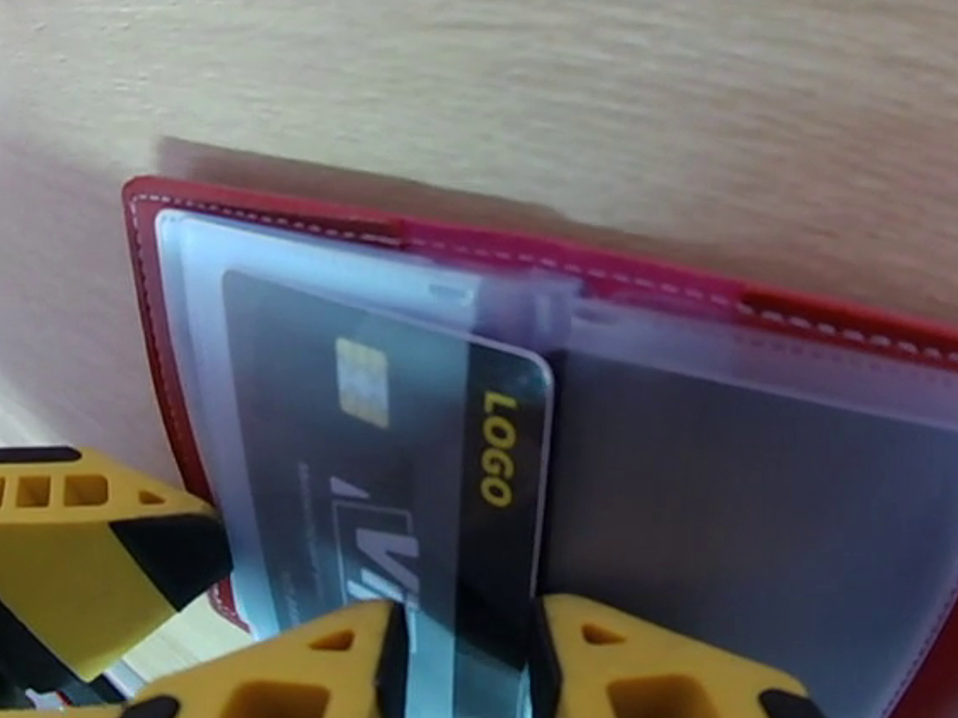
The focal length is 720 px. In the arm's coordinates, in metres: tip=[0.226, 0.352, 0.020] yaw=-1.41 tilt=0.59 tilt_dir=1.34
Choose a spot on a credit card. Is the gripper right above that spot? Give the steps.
Credit card: at (394, 437)
Where the gripper would land: (496, 604)
Error right in the image ~ -0.017 m
Error up in the image ~ 0.023 m
Image right, in the arm's axes = (cos(yaw), sin(yaw)) = (cos(-1.41), sin(-1.41)) = (0.160, -0.987)
Image up, in the arm's axes = (-sin(yaw), cos(yaw)) = (0.987, 0.160)
Move = error right * image right + error up * image up = -0.017 * (0.160, -0.987) + 0.023 * (0.987, 0.160) = (0.020, 0.020) m
New position = tip + move = (0.226, 0.352) + (0.020, 0.020) = (0.246, 0.372) m
Distance to move = sqrt(0.020**2 + 0.020**2) = 0.028 m
Lined up (within 0.02 m)? 0.028 >= 0.02, so no
